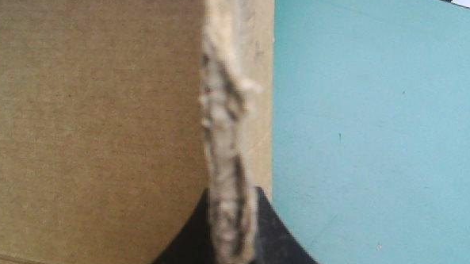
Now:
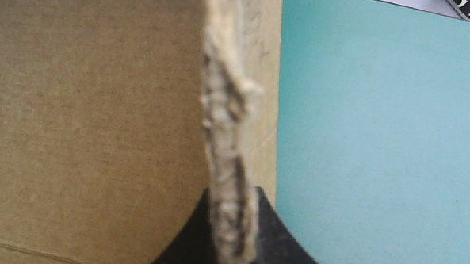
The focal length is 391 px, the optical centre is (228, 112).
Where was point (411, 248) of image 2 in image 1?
[294, 172]
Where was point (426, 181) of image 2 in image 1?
[314, 118]
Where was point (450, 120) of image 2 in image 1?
[342, 67]
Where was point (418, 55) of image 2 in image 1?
[322, 10]
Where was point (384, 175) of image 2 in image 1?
[280, 113]
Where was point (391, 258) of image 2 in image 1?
[277, 180]
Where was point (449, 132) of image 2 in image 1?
[340, 78]
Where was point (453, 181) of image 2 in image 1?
[337, 119]
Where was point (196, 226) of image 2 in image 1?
on the gripper
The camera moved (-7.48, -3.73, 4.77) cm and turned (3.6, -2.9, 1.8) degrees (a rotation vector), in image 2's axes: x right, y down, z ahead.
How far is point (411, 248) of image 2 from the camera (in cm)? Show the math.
Match in image 1: (294, 172)
Lens distortion: small
Corrected for the turn = (294, 172) rotated by (-3.6, 2.9, -1.8) degrees = (318, 196)
Shift in x = 318 - 411 = -93 px
Pixels from centre = 318 - 228 = 90 px
Depth = (focal length * move right - pixels from centre * move ahead) / shift = (391 * (-7.48) - 90 * 4.77) / (-93) = (-2924.68 - 429.3) / (-93) = -3353.98 / (-93) = 36.1 cm
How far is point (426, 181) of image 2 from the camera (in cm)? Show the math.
Match in image 1: (314, 118)
Lens distortion: small
Corrected for the turn = (314, 118) rotated by (-3.6, 2.9, -1.8) degrees = (336, 140)
Shift in x = 336 - 426 = -90 px
Pixels from centre = 336 - 228 = 108 px
Depth = (focal length * move right - pixels from centre * move ahead) / shift = (391 * (-7.48) - 108 * 4.77) / (-90) = (-2924.68 - 515.16) / (-90) = -3439.84 / (-90) = 38.2 cm
